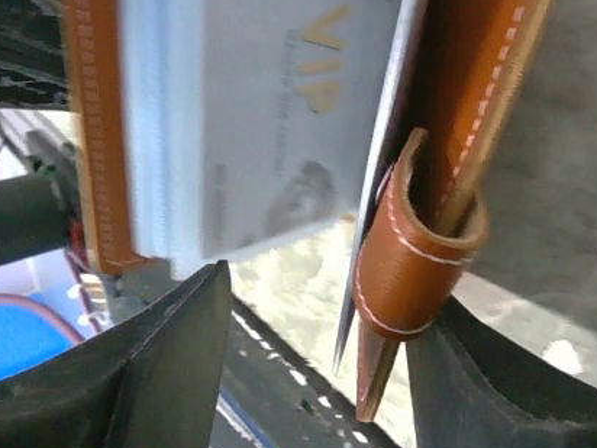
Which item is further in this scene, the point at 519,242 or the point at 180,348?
the point at 519,242

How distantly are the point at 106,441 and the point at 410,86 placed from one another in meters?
0.071

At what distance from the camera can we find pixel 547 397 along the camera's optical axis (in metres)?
0.071

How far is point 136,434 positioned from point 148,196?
0.155 ft

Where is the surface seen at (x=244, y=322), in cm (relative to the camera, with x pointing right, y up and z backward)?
(-2.5, -4.7, -30.4)

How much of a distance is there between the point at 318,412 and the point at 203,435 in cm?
14.8

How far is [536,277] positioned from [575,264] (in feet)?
0.041

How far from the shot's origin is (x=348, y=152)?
12.3 centimetres

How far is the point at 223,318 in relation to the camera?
0.139 m

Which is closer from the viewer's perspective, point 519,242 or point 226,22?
point 226,22

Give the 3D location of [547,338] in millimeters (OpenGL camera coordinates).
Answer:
(60, -28, -150)

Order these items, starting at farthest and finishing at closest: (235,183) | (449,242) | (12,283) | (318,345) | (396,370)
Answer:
1. (12,283)
2. (318,345)
3. (396,370)
4. (235,183)
5. (449,242)

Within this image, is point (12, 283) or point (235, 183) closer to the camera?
point (235, 183)

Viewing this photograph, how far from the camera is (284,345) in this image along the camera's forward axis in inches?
10.87

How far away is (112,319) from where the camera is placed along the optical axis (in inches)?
19.41

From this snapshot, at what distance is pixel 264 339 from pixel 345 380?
0.202ft

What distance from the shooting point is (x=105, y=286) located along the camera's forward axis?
479 mm

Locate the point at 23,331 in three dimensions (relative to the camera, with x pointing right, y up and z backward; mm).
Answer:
(-290, -113, -689)

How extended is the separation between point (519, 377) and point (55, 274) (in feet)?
1.995

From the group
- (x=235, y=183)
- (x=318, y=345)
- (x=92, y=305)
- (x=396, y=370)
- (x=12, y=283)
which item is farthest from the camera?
(x=12, y=283)

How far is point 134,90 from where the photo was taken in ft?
0.339

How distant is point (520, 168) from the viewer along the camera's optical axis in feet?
0.467

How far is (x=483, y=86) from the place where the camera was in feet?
0.290
